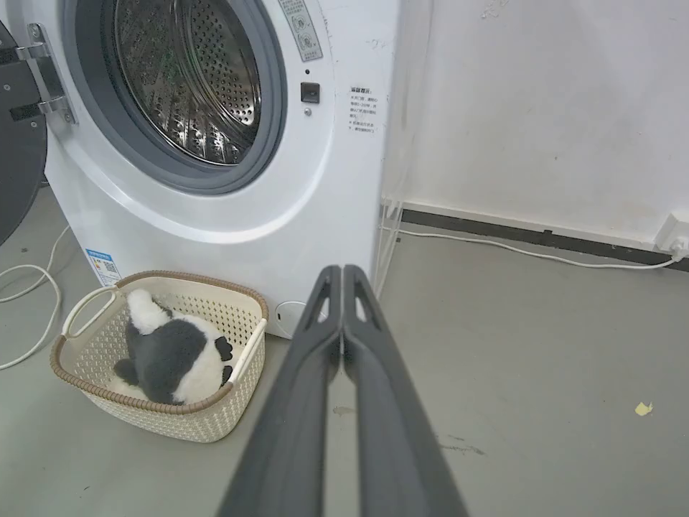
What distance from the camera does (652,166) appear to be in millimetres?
808

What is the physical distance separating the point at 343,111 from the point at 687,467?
2.478 feet

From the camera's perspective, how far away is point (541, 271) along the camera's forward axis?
918mm

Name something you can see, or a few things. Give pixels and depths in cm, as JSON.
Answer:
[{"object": "white washing machine", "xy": [321, 194], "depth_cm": 46.2}, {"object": "cream basket", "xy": [92, 324], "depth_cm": 56.8}]

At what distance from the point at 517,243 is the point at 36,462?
44.70 inches

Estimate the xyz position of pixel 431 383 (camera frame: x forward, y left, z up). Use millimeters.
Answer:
(662, -161, -231)

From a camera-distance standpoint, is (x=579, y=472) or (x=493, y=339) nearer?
(x=579, y=472)

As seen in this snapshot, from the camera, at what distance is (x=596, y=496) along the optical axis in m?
0.519

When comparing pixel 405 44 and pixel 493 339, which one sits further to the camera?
pixel 493 339

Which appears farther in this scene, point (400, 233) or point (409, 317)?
point (400, 233)

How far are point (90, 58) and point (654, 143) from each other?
1.099m

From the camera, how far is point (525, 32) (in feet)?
2.376

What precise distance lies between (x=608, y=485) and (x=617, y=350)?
29.7 centimetres

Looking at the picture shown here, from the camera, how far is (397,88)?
1.305 ft

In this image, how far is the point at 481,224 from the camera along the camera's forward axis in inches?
39.47

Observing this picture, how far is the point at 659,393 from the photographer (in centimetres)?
65.2

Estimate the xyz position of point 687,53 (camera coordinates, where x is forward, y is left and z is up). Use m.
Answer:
(0.671, -0.675, 0.403)

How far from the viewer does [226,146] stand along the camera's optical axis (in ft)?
1.700
